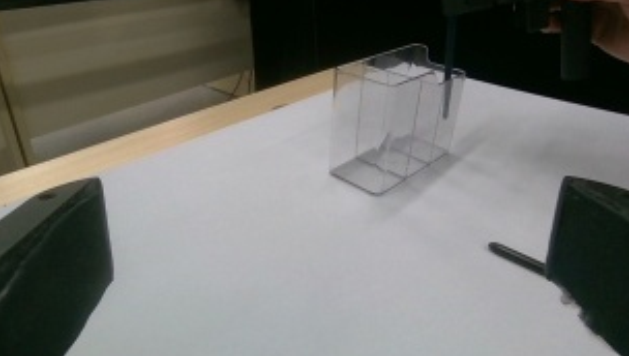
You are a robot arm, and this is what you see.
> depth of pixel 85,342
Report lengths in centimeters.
~24.8 centimeters
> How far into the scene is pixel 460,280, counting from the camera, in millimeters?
~310 millimeters
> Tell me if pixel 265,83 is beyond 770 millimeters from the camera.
yes
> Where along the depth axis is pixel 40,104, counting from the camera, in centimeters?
~135.4 centimeters
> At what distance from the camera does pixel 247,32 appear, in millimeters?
~1928 millimeters
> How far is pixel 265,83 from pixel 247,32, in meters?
~0.494 meters
